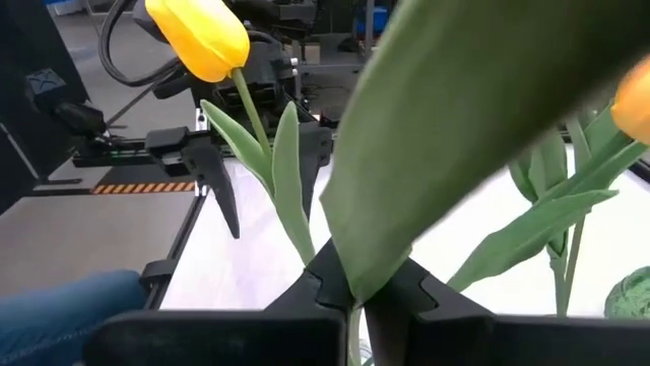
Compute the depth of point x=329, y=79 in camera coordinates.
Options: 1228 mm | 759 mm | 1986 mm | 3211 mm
3211 mm
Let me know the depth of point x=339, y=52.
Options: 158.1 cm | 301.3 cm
301.3 cm
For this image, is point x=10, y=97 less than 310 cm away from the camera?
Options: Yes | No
Yes
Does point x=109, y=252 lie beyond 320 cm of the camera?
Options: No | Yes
No
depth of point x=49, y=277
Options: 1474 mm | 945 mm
1474 mm
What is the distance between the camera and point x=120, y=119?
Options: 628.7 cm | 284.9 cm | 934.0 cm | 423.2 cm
284.9 cm
